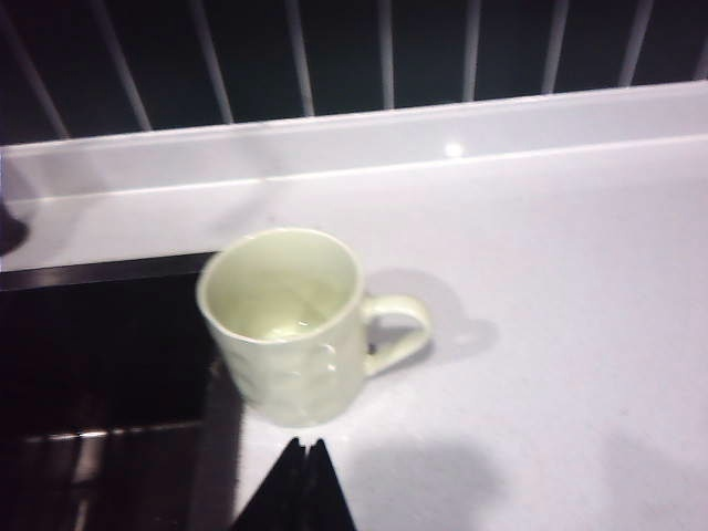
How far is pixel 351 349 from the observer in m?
0.278

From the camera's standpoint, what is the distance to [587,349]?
34.1cm

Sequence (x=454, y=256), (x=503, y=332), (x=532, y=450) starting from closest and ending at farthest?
(x=532, y=450)
(x=503, y=332)
(x=454, y=256)

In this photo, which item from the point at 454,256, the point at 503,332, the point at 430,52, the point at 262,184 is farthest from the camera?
the point at 262,184

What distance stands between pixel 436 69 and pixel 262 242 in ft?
0.886

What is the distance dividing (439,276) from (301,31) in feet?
0.796

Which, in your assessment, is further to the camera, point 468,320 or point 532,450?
point 468,320

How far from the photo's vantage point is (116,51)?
0.430m

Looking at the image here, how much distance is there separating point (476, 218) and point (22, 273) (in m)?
0.388

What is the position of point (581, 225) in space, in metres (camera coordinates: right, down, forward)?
(0.191, -0.034, 0.438)

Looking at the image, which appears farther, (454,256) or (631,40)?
(631,40)

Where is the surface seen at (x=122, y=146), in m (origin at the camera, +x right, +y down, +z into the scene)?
(-0.225, -0.111, 0.477)

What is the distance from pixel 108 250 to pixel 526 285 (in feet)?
1.159

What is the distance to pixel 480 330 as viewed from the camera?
0.359 m

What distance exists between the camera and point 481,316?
1.205 ft

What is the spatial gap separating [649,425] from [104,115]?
0.500 m

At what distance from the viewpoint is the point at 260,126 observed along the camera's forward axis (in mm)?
484

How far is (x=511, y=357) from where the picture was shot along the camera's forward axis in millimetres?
339

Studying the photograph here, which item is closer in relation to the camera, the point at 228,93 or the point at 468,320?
the point at 468,320

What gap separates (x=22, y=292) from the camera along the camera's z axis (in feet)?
1.325

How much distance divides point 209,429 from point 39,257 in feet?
0.830

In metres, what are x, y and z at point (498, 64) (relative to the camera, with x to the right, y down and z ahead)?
(0.130, -0.188, 0.477)

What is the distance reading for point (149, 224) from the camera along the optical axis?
0.469 metres
